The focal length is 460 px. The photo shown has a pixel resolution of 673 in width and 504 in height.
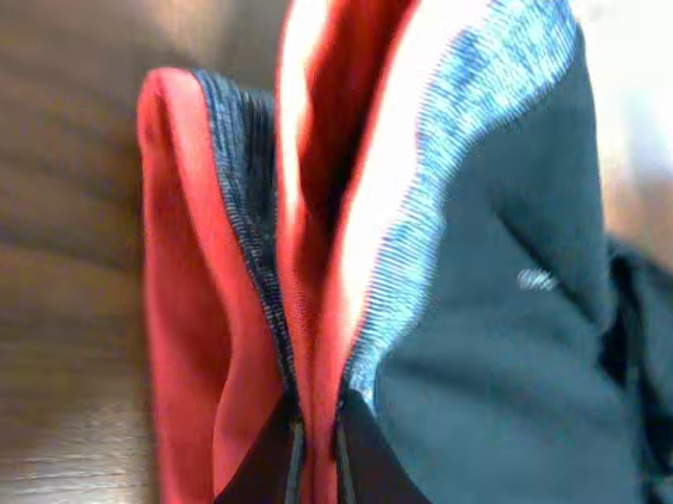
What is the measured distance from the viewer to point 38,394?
0.313 feet

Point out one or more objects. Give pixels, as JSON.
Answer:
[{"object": "heather-grey waistband", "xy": [460, 154]}]

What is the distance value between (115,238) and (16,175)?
0.99 inches

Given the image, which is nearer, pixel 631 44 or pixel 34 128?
pixel 34 128

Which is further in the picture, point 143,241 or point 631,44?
point 631,44

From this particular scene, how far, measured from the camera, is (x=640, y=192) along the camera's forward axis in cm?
38.4

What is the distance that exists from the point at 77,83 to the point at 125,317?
5.8 centimetres

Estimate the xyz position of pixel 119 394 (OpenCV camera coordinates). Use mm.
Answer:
(-53, 35, 107)

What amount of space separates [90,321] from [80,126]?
1.85 inches

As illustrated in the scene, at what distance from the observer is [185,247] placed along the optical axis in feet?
0.37

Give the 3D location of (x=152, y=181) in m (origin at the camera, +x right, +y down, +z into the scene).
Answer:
(-0.046, -0.018, 0.111)

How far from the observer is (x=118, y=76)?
113 millimetres

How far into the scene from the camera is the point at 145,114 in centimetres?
11.2

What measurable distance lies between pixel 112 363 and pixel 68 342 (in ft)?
0.04

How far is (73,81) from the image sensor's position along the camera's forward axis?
0.10 meters

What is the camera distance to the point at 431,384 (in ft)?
0.58

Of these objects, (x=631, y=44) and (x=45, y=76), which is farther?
(x=631, y=44)

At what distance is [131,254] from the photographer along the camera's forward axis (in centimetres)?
11.2
